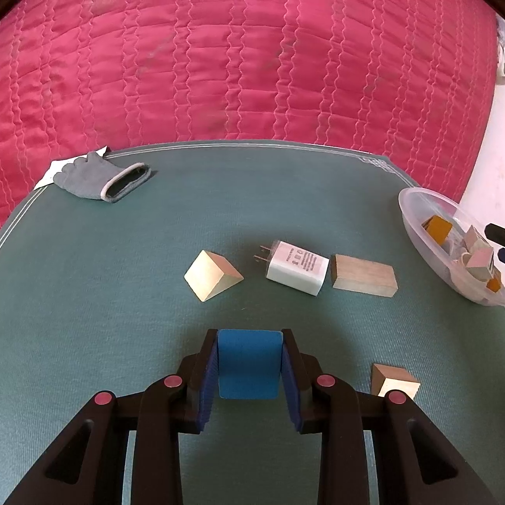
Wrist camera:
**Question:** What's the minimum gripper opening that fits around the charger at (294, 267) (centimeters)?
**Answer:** 3.1

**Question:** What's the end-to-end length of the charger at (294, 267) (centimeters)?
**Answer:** 4.6

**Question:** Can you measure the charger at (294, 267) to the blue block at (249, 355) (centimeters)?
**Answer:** 8.6

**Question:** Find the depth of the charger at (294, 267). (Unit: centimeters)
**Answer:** 17.5

